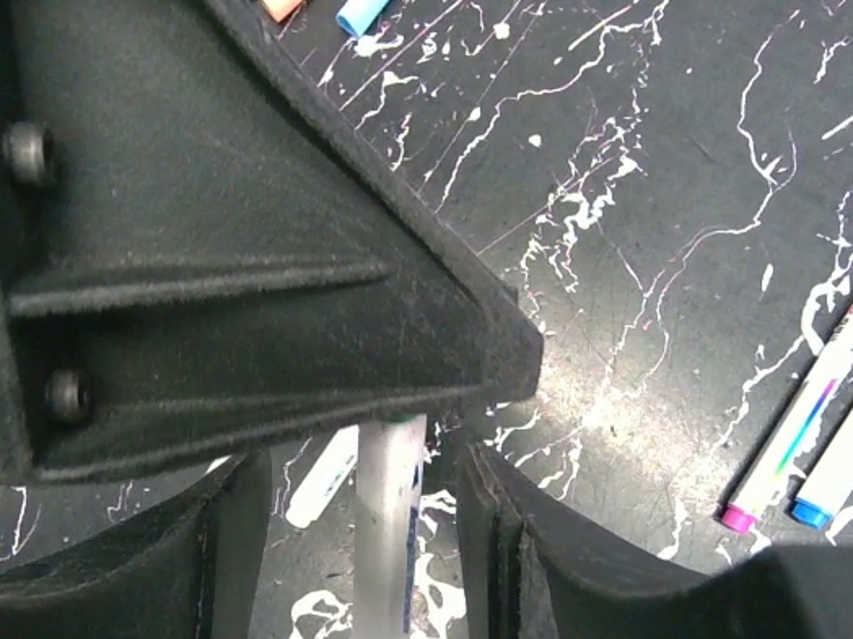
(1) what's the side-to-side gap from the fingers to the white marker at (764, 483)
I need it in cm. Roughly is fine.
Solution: 14 cm right
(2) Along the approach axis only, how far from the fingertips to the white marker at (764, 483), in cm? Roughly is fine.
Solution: around 3 cm
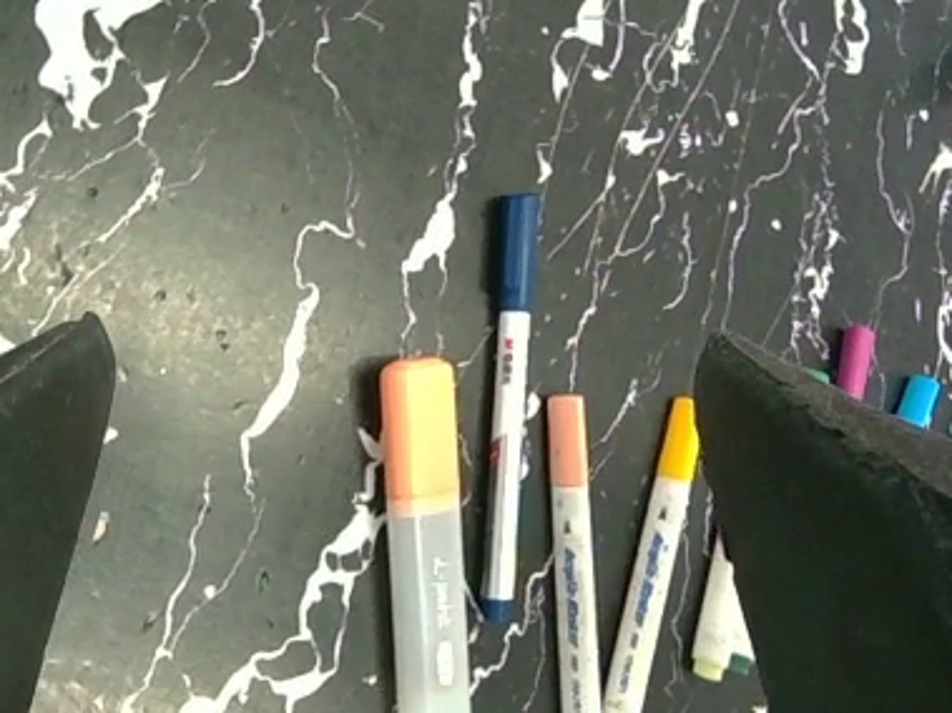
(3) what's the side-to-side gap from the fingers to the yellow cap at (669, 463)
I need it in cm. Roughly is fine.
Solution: 10 cm right
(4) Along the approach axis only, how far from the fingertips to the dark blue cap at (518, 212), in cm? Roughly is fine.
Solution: around 13 cm
